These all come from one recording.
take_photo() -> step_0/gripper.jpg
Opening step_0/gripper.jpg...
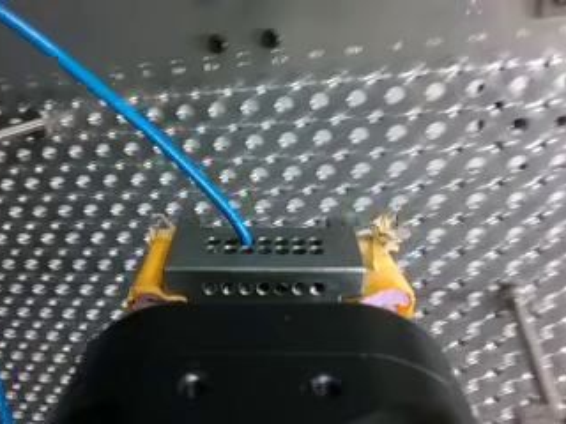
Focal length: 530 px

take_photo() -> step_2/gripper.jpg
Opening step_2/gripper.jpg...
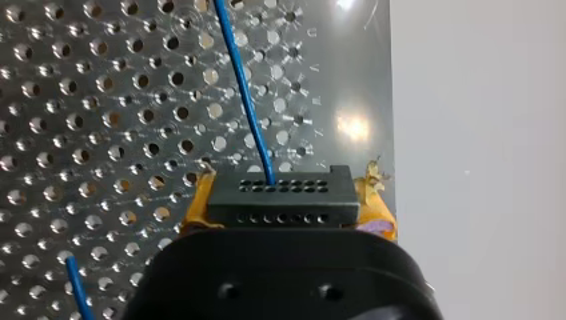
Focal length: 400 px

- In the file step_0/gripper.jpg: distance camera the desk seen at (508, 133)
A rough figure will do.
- roughly 11 in
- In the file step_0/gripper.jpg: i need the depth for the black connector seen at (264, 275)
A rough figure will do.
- roughly 4 in
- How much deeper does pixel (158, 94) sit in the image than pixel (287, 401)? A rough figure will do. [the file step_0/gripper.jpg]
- roughly 10 in
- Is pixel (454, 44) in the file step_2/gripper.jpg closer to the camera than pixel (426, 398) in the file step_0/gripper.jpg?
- no
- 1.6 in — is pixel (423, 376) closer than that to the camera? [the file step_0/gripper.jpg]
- no
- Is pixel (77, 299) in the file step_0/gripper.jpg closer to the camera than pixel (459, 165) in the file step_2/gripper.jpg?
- no
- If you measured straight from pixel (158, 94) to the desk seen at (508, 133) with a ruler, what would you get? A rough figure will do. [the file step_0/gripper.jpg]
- roughly 8 in
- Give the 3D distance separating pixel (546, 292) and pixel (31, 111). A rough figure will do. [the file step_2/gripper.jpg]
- roughly 15 in
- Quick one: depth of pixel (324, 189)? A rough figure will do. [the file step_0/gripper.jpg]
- roughly 12 in
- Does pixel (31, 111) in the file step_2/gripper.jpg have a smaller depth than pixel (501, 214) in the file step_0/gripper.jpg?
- yes
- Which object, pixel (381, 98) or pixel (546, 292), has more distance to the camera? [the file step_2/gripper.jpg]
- pixel (546, 292)
